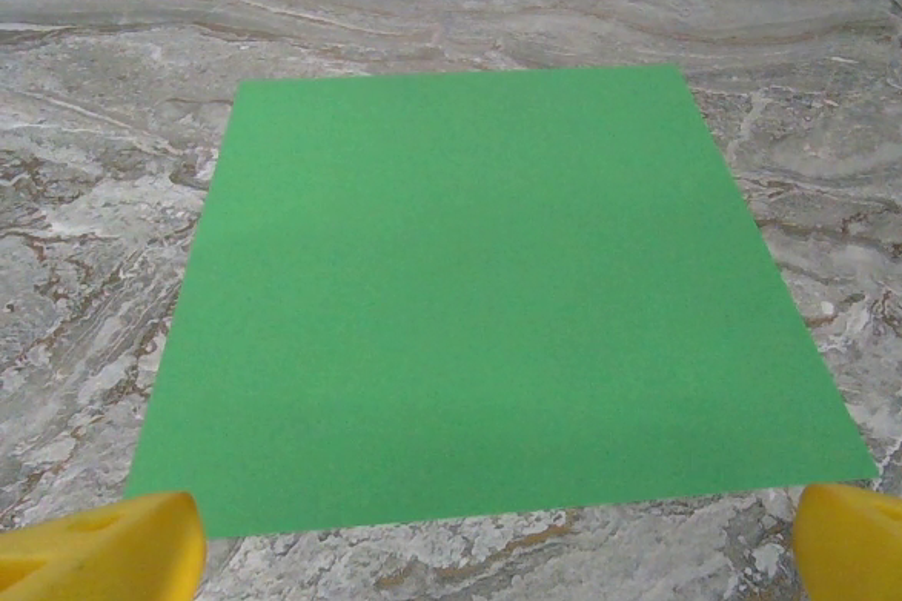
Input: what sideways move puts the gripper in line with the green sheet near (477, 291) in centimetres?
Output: Left 0.6 cm
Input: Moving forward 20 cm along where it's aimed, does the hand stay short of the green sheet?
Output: No
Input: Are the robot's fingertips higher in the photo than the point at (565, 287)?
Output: No
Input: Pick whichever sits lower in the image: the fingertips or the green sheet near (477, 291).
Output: The fingertips
